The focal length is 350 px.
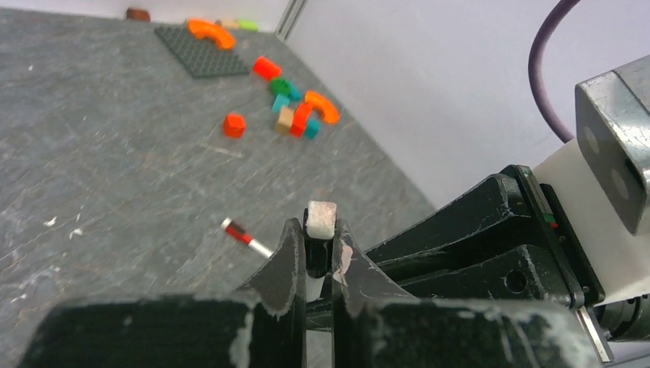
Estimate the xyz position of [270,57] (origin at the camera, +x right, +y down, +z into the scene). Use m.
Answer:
(-0.122, -0.282, 0.777)

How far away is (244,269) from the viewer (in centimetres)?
41.6

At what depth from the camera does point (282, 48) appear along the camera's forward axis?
32.72 inches

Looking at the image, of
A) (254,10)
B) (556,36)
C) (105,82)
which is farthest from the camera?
(254,10)

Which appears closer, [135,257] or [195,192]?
[135,257]

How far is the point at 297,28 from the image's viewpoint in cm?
87.6

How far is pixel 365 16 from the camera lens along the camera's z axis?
2.486 feet

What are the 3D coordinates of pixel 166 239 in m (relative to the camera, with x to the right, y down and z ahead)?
(-0.177, 0.063, 0.391)

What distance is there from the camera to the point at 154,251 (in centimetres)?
37.5

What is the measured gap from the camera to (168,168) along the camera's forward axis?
0.451 meters

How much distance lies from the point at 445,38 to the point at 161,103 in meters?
0.521

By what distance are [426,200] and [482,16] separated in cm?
35.9

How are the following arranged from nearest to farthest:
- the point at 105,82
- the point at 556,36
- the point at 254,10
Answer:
the point at 105,82 < the point at 556,36 < the point at 254,10

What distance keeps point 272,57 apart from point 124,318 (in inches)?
31.70

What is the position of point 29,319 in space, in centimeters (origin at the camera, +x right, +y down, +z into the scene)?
(-24.5, 11.2, 28.7)

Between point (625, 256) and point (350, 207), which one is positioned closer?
point (625, 256)

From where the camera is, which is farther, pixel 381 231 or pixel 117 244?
pixel 381 231

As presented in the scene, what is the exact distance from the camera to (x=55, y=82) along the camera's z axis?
444 mm

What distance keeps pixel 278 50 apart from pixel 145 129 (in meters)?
0.438

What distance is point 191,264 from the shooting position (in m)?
0.387

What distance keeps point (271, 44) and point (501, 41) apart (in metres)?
0.487

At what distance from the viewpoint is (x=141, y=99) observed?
500mm

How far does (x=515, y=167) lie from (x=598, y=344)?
0.226ft
